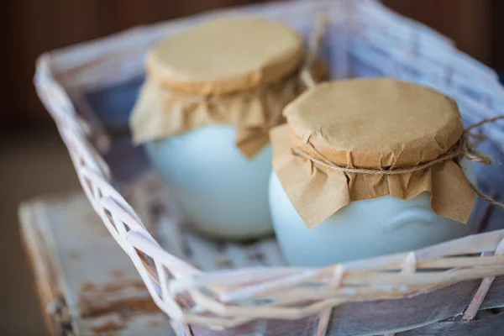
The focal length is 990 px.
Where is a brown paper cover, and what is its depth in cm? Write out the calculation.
Position in the image: (370, 146)
Edge pixels: (272, 144), (454, 144)
Apparent size = 454 - 272 = 182 px
Physical size ≈ 7.3 cm
Depth = focal length × physical size / apparent size = 990 × 7.3 / 182 = 39.7 cm
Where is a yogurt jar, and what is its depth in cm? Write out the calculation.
Position in the image: (219, 119)
Edge pixels: (206, 233), (229, 18)
Apparent size = √((229 - 206)² + (233 - 18)²) = 216 px
Physical size ≈ 10.8 cm
Depth = focal length × physical size / apparent size = 990 × 10.8 / 216 = 49.5 cm
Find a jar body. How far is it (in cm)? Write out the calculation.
Position in the image: (361, 228)
Edge pixels: (275, 232), (472, 222)
Apparent size = √((472 - 275)² + (232 - 222)²) = 197 px
Physical size ≈ 8.0 cm
Depth = focal length × physical size / apparent size = 990 × 8.0 / 197 = 40.2 cm
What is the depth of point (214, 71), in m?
0.486
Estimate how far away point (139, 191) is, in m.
0.583
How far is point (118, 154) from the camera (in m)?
0.598
